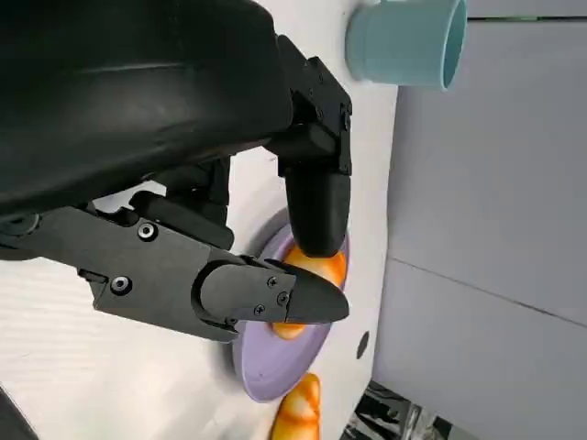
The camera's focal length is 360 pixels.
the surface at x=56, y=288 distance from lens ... 170 mm
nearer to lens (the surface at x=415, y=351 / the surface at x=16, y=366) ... The surface at x=16, y=366
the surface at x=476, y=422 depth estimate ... 626 mm
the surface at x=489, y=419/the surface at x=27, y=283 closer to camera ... The surface at x=27, y=283
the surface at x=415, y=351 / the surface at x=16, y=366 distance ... 619 mm
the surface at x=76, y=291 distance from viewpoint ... 179 mm
